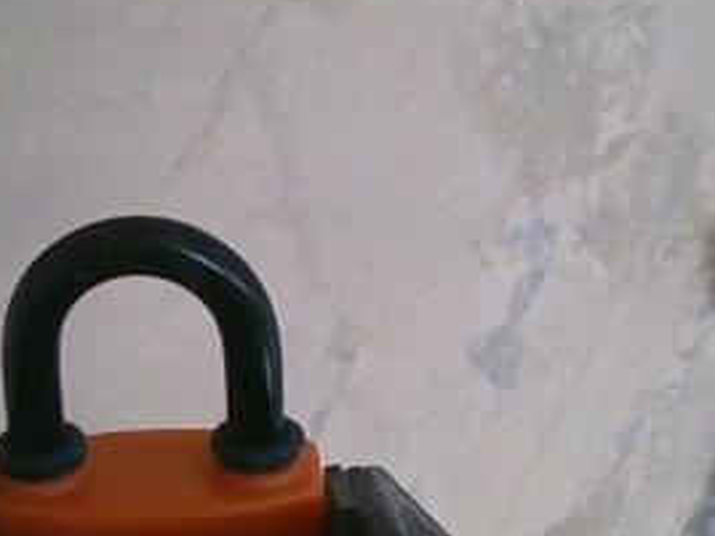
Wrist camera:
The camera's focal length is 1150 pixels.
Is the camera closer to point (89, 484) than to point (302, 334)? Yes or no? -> yes
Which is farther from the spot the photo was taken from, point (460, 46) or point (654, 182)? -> point (654, 182)
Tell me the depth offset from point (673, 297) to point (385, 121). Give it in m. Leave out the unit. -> -0.16
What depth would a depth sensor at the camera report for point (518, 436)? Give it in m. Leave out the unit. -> 0.40
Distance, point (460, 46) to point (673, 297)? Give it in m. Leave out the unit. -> 0.18
